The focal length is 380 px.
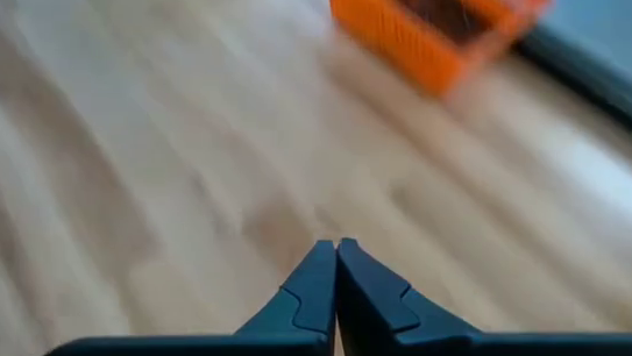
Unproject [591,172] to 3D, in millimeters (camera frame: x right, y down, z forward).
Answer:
(204, -4, 284)

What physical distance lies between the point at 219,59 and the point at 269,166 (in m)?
0.12

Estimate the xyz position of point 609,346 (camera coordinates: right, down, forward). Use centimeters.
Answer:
(2.7, 1.5, 3.5)

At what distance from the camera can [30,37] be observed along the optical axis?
324 millimetres

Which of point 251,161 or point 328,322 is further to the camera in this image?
point 251,161

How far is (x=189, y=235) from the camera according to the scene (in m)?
0.24

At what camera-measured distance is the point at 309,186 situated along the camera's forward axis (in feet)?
0.87

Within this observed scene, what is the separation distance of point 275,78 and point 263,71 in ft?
0.04

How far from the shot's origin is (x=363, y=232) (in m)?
0.25

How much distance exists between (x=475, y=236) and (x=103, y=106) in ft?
0.96

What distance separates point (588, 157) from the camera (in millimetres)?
291

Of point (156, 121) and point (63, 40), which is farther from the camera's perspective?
point (63, 40)

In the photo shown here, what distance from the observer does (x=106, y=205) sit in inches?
9.88

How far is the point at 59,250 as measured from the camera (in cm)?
23.4

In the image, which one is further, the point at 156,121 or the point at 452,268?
the point at 156,121

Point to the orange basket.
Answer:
(435,22)

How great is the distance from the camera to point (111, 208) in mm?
250

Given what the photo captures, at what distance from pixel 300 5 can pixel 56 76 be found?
0.22 meters
